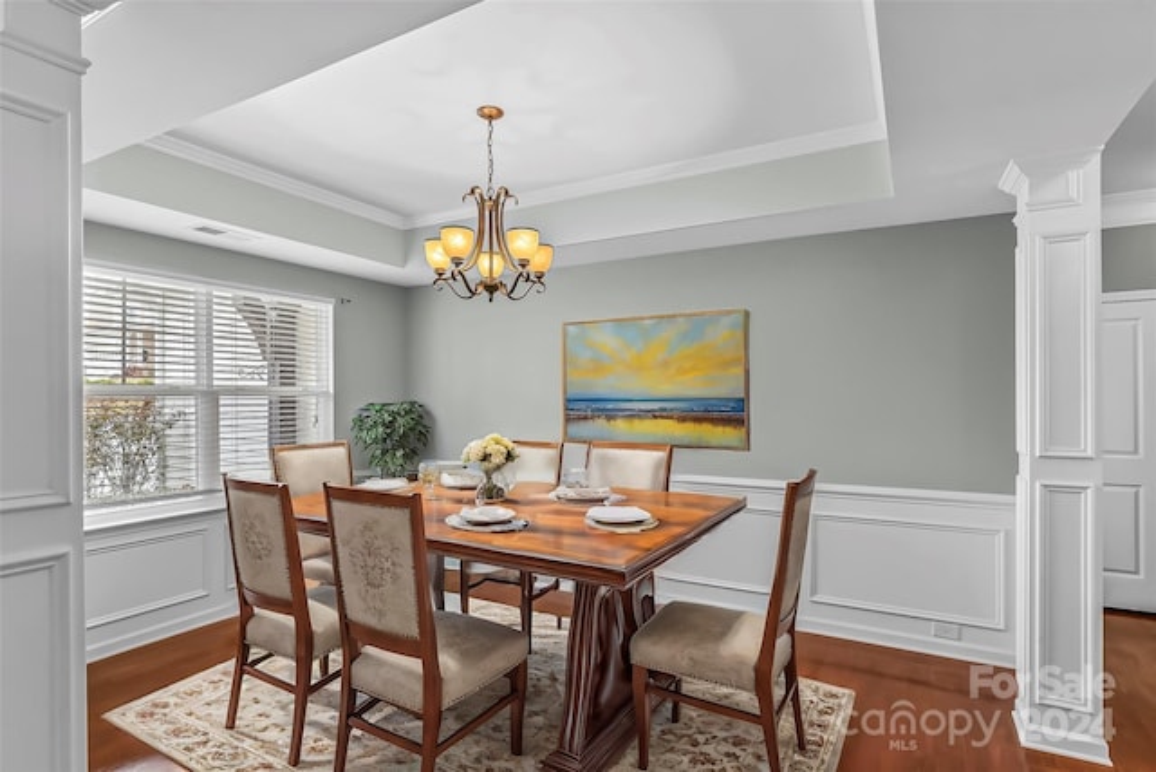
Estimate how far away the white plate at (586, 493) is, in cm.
294.9
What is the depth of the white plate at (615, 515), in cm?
245.7
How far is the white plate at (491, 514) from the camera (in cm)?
242.6
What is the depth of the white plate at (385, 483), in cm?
318.8
